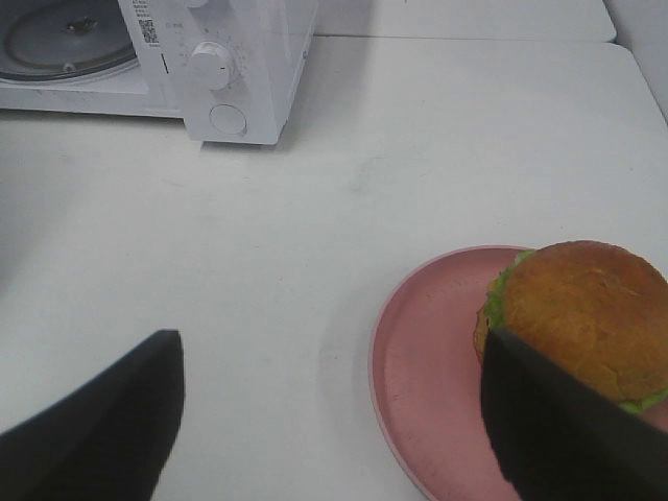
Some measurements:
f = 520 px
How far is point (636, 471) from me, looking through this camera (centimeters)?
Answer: Around 7 cm.
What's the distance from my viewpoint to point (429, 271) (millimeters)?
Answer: 408 mm, roughly.
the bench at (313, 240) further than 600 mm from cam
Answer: no
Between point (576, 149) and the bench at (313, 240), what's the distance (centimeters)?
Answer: Straight line: 29 cm.
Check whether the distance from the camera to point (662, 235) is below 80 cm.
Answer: yes
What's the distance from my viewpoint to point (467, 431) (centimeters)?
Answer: 35 cm.
